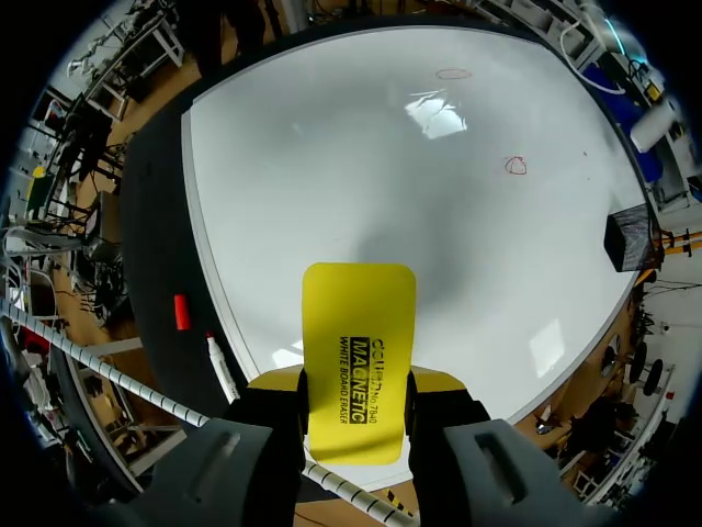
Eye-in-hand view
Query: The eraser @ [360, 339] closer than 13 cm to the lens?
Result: Yep.
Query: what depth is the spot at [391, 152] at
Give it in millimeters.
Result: About 204 mm.
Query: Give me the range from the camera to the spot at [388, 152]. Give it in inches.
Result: About 8.0 in.
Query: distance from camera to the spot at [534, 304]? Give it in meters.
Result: About 0.188 m.
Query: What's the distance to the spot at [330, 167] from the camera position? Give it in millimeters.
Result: About 204 mm.
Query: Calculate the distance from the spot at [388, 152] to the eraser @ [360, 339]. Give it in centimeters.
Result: About 18.5 cm.
